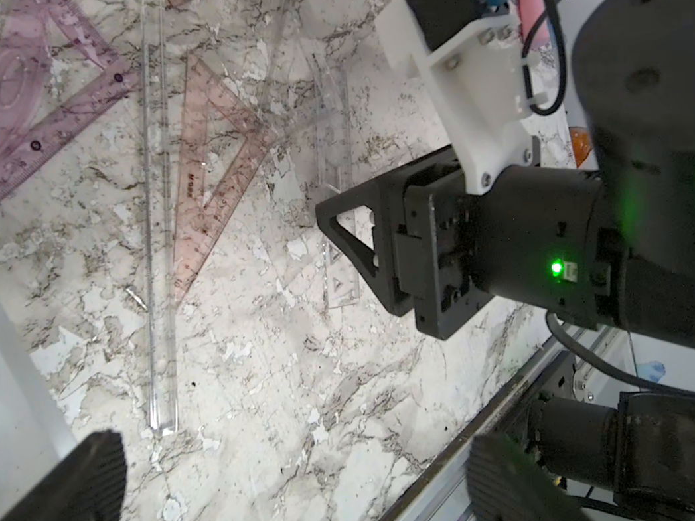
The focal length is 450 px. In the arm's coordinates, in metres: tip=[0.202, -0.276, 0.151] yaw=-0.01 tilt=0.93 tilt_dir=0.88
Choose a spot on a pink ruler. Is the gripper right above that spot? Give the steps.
Pink ruler: at (8, 148)
Where the gripper would land: (95, 374)
Gap right in the image ≈ -0.044 m
Gap up in the image ≈ 0.091 m
Image right, in the arm's axes = (cos(yaw), sin(yaw)) = (cos(-0.01), sin(-0.01)) = (1.000, -0.010)
Image up, in the arm's axes = (-sin(yaw), cos(yaw)) = (0.010, 1.000)
Move = gap right × image right + gap up × image up = -0.044 × (1.000, -0.010) + 0.091 × (0.010, 1.000) = (-0.043, 0.091) m
Goal = tip + move = (0.202, -0.276) + (-0.043, 0.091) = (0.159, -0.185) m
Length of the move = √((-0.043)² + 0.091²) = 0.101 m
Lined up (within 0.02 m)? 0.101 ≥ 0.02, so no
